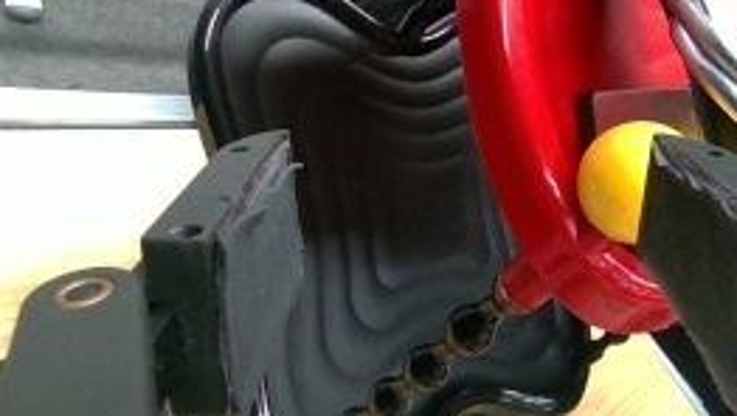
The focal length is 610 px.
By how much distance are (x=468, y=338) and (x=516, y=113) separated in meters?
0.080

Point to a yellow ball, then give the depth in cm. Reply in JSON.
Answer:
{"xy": [611, 181], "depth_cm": 14.8}

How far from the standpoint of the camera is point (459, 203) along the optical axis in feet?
1.381

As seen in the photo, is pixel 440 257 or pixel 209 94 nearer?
pixel 209 94

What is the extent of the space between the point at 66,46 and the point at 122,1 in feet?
0.782

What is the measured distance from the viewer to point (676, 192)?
0.093 metres

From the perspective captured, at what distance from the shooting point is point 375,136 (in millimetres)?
391

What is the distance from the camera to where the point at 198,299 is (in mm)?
76

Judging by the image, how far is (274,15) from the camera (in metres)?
0.352

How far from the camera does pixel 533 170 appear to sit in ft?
0.533

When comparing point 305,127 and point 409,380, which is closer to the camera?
point 409,380

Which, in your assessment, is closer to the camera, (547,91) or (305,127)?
(547,91)

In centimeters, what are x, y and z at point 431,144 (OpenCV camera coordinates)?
(4.4, -4.4, 41.6)

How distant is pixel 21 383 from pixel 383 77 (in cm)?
35.6

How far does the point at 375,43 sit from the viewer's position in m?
0.397

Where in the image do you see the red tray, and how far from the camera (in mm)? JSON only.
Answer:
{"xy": [527, 29], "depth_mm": 172}

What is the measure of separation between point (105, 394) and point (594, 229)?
0.448 feet

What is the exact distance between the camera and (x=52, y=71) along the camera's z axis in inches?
52.85

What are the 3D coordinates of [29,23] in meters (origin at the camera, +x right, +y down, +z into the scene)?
(-0.732, -0.403, 1.393)
